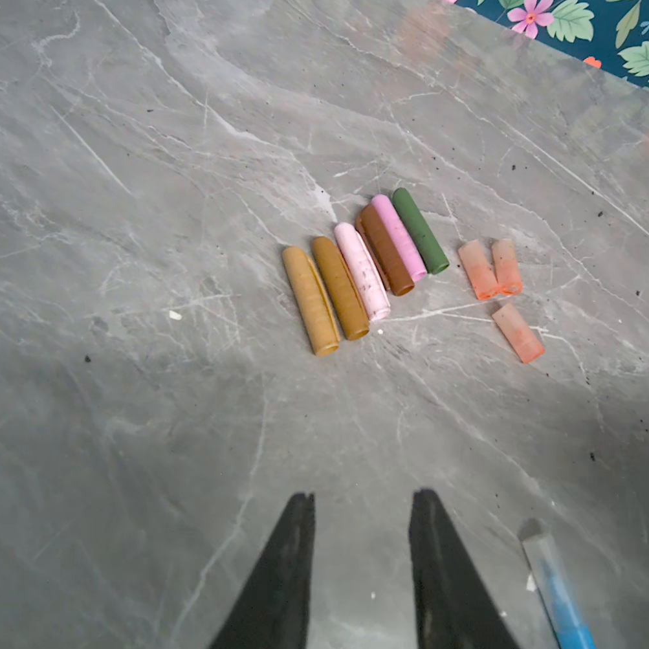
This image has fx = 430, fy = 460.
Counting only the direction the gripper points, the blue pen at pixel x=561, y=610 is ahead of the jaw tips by 5.1 cm.
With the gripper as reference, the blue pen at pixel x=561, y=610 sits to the right.
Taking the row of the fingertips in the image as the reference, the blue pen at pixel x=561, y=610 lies below it.
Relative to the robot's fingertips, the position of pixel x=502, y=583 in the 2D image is lower.
